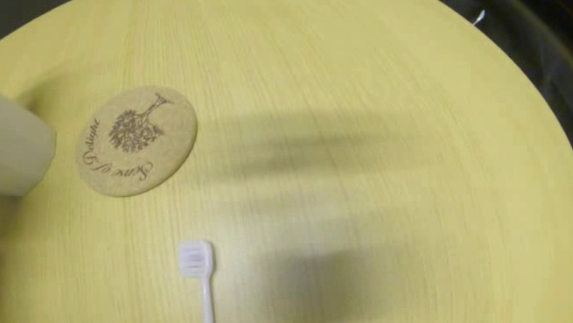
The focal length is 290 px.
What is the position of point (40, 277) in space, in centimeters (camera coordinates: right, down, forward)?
(-16.2, 7.7, 12.5)

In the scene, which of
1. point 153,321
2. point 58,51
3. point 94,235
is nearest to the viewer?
point 153,321

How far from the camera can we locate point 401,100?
0.693ft

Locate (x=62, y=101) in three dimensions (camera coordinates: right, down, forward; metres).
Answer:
(-0.190, -0.081, 0.205)

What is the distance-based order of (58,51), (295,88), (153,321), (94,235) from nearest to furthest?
(153,321) < (94,235) < (295,88) < (58,51)

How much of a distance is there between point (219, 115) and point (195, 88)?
37mm

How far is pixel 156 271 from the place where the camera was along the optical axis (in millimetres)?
136

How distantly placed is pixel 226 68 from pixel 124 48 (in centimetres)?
12.2

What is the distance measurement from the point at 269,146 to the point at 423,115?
12.5cm

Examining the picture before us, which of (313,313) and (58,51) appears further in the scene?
(58,51)

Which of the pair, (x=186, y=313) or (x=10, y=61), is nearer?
(x=186, y=313)

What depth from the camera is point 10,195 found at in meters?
0.148

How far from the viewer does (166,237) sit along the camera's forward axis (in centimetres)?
14.7

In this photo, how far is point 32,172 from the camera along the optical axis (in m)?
0.153

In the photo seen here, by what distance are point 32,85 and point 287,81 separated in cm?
27.1

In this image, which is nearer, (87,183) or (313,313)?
(313,313)

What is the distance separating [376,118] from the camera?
0.655 feet

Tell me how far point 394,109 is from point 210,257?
0.174m

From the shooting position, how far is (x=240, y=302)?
13.3 cm

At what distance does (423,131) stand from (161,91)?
0.193 m

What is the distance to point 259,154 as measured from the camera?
0.178 m

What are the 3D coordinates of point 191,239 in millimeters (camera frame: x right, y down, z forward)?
(-52, 48, 147)

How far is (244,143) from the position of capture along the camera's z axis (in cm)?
18.2
